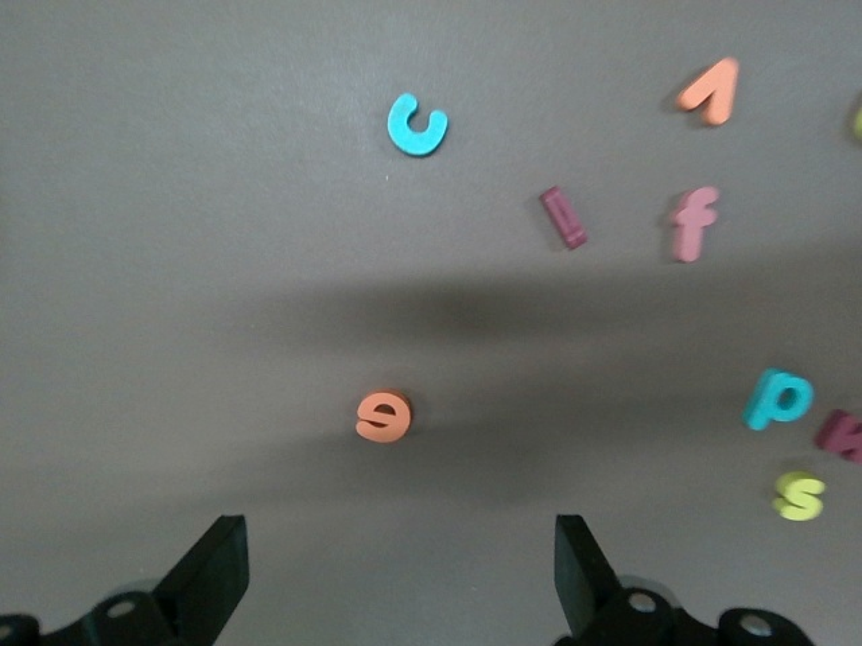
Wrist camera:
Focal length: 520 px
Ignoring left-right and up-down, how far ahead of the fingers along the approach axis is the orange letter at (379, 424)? The orange letter at (379, 424): 0.09 m.
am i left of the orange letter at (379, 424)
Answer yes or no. No
